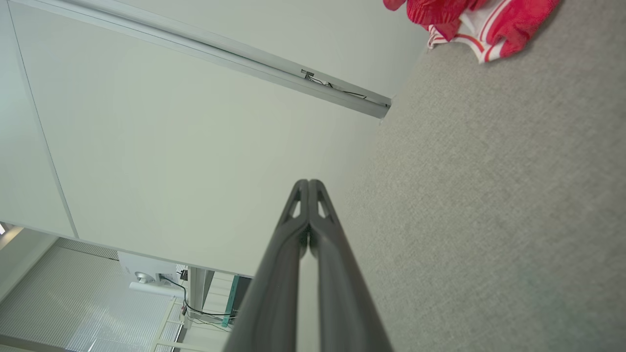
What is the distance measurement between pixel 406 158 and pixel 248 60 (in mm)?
506

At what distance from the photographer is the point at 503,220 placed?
0.490 feet

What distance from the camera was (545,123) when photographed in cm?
14.0

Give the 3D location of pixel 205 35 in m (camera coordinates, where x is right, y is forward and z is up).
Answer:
(-0.254, 0.568, 0.328)

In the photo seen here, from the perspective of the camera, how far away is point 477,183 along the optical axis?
6.86 inches

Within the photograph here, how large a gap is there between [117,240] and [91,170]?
0.414m

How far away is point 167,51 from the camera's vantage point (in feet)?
1.953

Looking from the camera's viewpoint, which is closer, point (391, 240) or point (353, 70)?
point (391, 240)

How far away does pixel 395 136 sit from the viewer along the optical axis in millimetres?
322

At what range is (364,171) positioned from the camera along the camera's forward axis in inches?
15.51

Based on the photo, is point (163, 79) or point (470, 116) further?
point (163, 79)

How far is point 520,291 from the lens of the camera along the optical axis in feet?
0.424

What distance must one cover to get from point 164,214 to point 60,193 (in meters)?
0.411

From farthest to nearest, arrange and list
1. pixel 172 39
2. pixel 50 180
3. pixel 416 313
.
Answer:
1. pixel 50 180
2. pixel 172 39
3. pixel 416 313

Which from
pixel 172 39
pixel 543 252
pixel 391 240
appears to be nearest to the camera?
pixel 543 252

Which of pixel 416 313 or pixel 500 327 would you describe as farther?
pixel 416 313

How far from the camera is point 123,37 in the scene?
0.577 meters

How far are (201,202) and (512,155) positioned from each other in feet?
3.085

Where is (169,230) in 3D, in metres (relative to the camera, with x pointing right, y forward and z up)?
(-0.606, 1.013, -0.251)

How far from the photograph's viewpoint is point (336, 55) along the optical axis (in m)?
0.592

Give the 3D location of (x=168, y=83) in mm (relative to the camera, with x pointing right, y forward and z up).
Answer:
(-389, 643, 239)

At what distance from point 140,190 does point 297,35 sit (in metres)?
0.786

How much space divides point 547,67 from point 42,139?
3.999 feet
